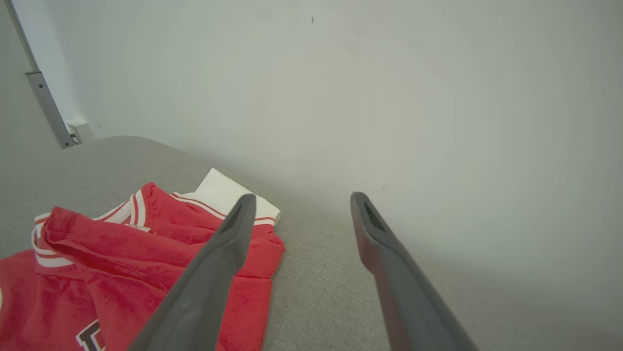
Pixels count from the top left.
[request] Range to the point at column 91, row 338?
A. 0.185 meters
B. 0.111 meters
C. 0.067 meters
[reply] A
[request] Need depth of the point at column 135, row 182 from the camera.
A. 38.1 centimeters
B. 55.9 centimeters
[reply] A
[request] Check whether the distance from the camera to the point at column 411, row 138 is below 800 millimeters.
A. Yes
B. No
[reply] A
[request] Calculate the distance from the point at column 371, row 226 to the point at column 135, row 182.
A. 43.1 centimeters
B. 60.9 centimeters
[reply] A
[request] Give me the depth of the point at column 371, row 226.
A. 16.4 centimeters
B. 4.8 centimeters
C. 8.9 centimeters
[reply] C
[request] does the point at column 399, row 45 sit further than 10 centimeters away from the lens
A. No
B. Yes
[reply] B
